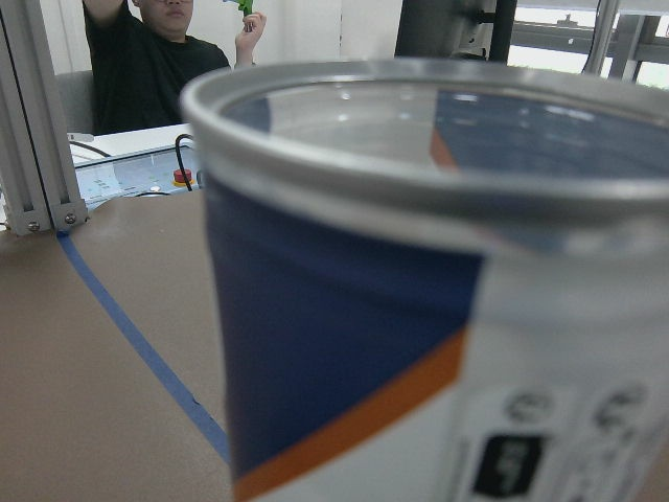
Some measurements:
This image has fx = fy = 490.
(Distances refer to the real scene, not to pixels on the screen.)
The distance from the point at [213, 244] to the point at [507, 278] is 7 cm.
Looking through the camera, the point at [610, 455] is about 12 cm away.
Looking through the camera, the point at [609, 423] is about 12 cm away.
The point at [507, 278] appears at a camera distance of 8 cm.
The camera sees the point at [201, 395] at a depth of 30 cm.
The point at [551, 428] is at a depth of 9 cm.
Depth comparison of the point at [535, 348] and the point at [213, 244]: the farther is the point at [213, 244].
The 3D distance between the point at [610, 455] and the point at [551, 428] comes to 5 cm.
